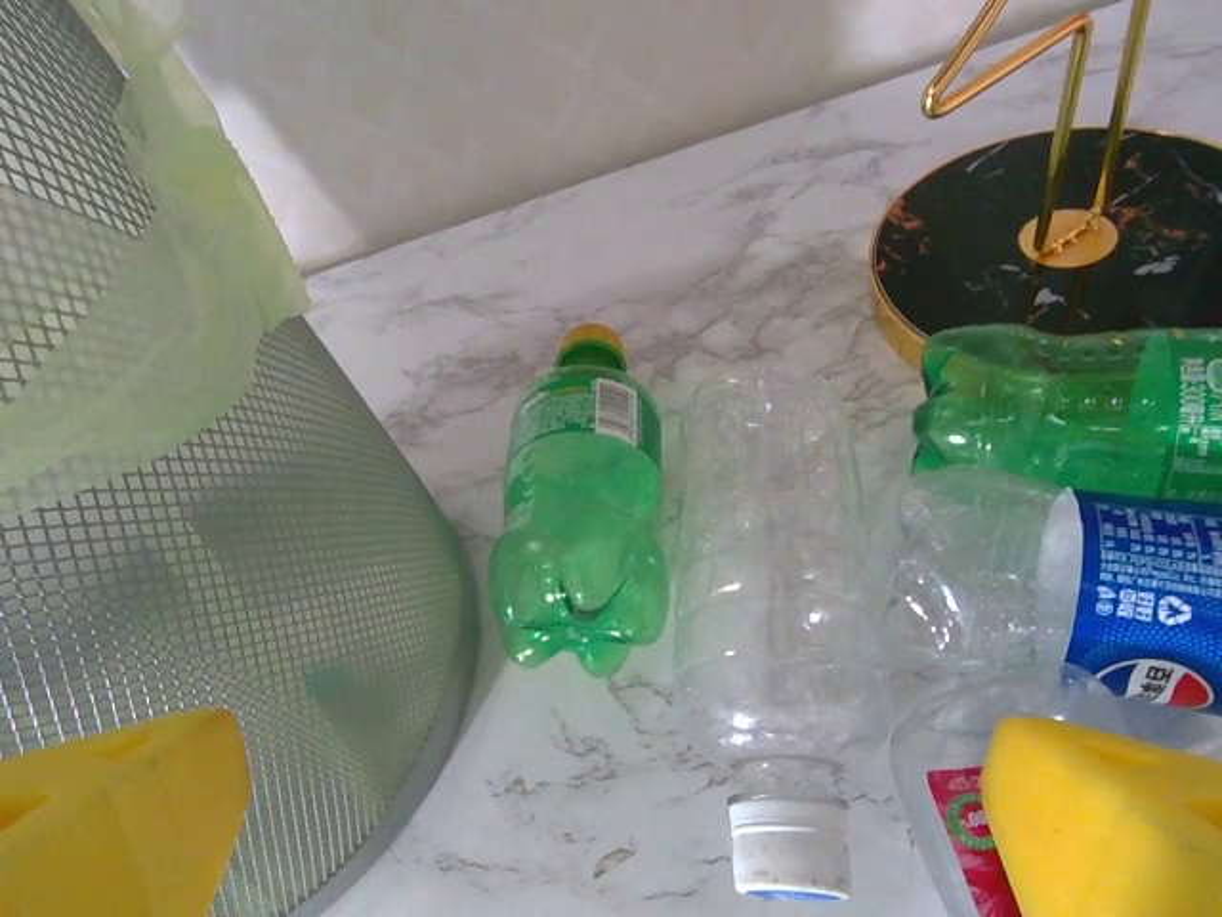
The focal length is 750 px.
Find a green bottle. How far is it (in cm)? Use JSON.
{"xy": [579, 516], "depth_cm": 25.7}
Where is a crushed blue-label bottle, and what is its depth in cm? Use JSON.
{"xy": [1127, 593], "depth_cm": 18.7}
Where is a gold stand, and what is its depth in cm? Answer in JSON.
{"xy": [1032, 249], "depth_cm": 30.7}
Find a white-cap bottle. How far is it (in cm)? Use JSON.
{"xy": [770, 612], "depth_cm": 22.0}
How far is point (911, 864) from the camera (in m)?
0.213
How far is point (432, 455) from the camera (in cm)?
37.5
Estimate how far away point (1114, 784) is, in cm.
7.1
